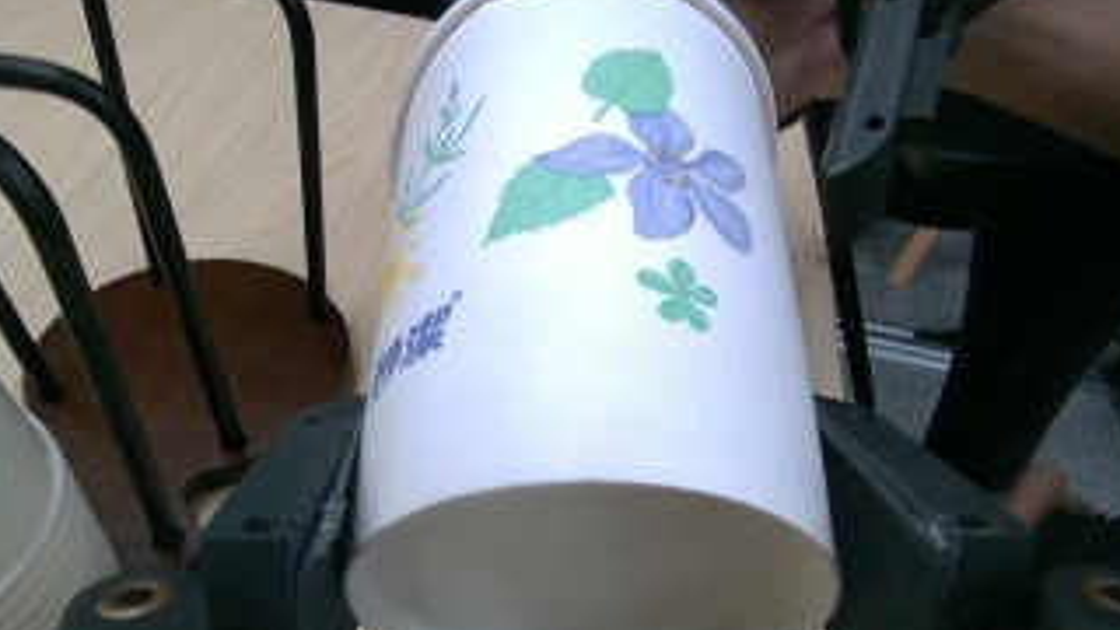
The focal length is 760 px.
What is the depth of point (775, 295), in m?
0.077
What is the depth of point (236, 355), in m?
0.264
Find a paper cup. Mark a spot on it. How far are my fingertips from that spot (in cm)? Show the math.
Where the fingertips would meet: pixel (573, 453), depth ~ 11.4 cm
Paper cup: pixel (593, 558), depth ~ 6.9 cm
Ahead = object depth - fingertip depth = 6.9 - 11.4 = -4.5 cm
Right of the fingertips ~ -0.2 cm
Down from the fingertips ~ 0.7 cm
Distance = sqrt(ahead**2 + right**2 + down**2) = sqrt((-4.5)**2 + (-0.2)**2 + 0.7**2) = 4.6 cm
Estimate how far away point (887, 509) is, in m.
0.068
